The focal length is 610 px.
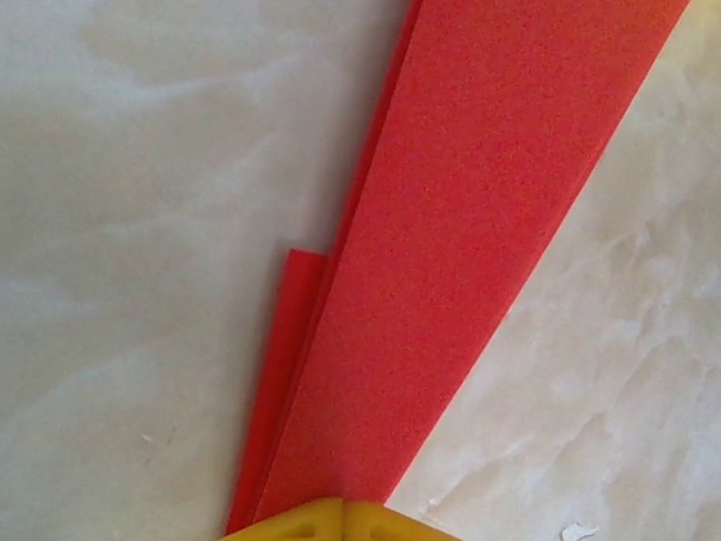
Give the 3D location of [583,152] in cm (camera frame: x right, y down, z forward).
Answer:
(3.7, -1.9, 10.3)

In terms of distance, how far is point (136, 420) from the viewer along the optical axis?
70 mm

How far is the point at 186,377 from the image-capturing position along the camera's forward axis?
73mm

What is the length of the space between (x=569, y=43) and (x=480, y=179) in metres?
0.026

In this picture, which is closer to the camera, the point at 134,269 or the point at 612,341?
the point at 134,269

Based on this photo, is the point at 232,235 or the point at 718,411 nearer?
the point at 232,235

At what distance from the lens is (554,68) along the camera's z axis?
0.095 meters

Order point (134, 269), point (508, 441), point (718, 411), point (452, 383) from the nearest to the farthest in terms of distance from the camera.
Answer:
point (134, 269), point (452, 383), point (508, 441), point (718, 411)

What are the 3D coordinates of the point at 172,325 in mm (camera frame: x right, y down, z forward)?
(-22, 7, 71)

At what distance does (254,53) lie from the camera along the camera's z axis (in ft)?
0.238

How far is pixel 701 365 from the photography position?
0.168m

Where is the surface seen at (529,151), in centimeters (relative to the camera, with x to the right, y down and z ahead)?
(2.6, -1.8, 9.6)

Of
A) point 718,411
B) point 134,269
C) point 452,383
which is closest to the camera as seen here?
point 134,269

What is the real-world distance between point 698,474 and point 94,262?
188 mm

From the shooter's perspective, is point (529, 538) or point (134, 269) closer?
point (134, 269)

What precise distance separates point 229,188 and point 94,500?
0.133ft

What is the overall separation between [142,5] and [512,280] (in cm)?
6.6

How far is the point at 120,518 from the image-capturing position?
0.071 metres

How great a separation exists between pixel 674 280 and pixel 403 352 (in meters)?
0.093

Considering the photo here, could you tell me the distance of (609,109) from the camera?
0.105 meters

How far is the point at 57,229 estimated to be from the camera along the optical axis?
0.202 feet

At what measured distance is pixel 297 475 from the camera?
8.1 cm

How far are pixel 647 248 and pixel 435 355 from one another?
0.236 ft
